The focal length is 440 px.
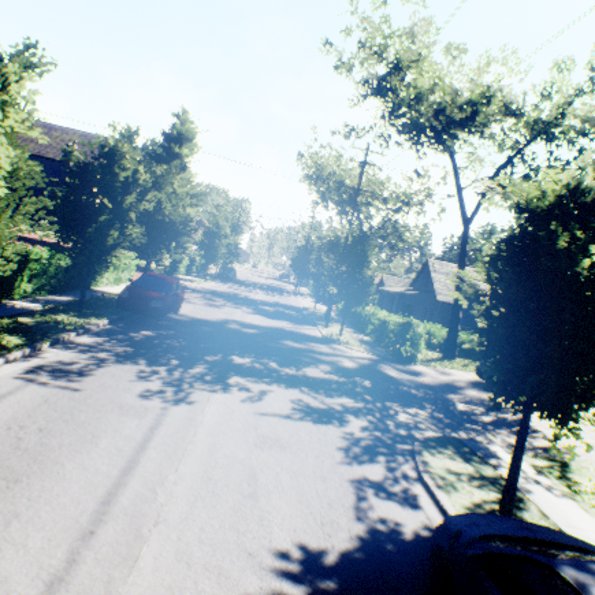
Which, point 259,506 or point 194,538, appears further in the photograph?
point 259,506

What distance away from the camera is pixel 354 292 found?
25345mm

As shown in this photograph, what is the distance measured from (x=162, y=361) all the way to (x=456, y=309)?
20.1 meters

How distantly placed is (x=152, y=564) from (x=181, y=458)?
93.6 inches

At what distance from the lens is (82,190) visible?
46.9 feet

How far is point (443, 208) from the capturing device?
40.4 meters

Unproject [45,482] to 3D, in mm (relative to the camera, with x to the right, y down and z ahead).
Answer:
(-3235, 2334, 5775)

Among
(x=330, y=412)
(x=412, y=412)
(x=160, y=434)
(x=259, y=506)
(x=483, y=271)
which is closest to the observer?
(x=259, y=506)

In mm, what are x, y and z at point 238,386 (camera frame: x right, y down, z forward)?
(-1570, 2279, 11797)

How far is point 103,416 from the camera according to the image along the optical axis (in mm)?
8039

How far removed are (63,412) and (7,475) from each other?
2155 millimetres

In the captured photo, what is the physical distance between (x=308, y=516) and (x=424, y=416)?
7.55m

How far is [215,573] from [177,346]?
991cm

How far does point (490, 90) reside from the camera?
24.3 meters

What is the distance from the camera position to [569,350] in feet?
22.1

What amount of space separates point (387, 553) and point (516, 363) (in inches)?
141

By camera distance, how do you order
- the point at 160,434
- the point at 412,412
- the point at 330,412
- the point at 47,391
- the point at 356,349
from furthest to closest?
the point at 356,349 > the point at 412,412 > the point at 330,412 > the point at 47,391 > the point at 160,434

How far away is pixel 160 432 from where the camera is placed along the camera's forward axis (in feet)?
26.2

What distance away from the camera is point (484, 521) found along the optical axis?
18.2 feet

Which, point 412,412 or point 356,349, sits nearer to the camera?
point 412,412

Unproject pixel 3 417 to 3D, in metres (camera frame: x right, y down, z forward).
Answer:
(-4.72, 1.90, 7.08)

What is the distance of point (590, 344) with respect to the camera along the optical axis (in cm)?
630

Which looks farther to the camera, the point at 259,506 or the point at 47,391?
the point at 47,391
